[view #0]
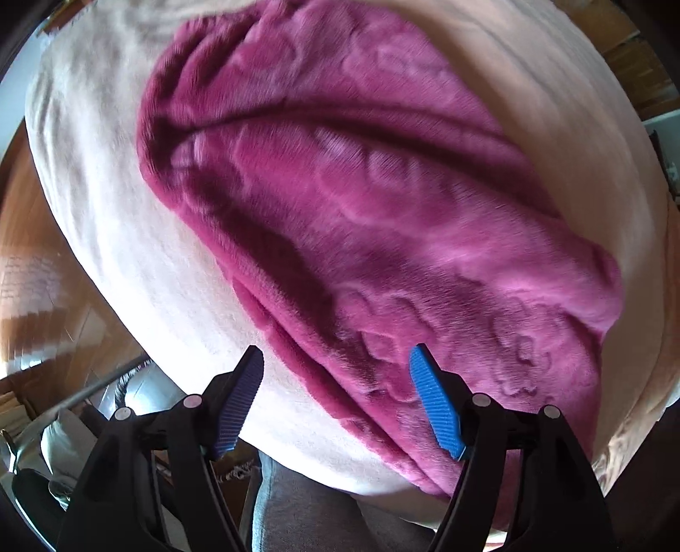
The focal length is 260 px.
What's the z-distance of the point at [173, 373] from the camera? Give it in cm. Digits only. 22.6
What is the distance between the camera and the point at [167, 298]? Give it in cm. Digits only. 21.0
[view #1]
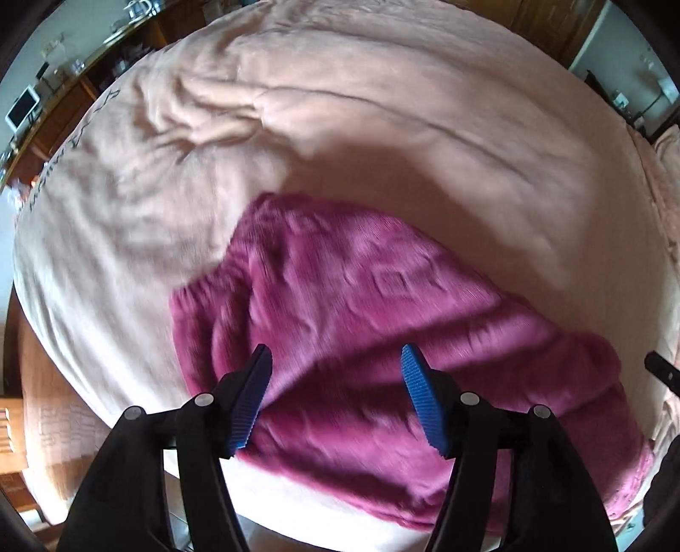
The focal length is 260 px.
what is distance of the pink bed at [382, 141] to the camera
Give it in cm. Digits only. 24.8
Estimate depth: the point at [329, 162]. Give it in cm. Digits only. 25.5
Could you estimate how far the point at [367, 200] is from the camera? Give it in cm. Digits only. 24.5
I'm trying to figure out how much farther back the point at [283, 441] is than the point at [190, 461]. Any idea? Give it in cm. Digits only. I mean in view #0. 17.1
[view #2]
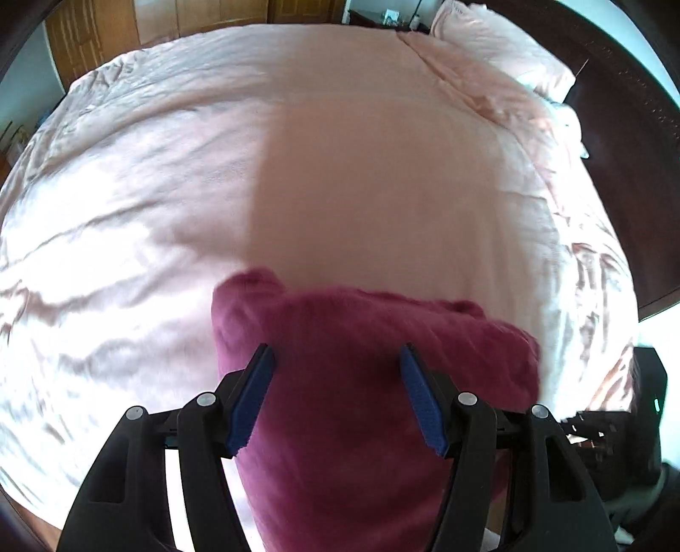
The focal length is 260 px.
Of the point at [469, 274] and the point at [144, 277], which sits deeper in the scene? point at [469, 274]
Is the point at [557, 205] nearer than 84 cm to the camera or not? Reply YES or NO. YES.
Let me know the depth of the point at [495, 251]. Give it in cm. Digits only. 31.4
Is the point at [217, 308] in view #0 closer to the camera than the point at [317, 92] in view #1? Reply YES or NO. YES.
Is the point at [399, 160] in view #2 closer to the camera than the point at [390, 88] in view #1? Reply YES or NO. NO.
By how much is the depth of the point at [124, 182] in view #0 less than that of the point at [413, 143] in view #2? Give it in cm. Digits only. 16.2
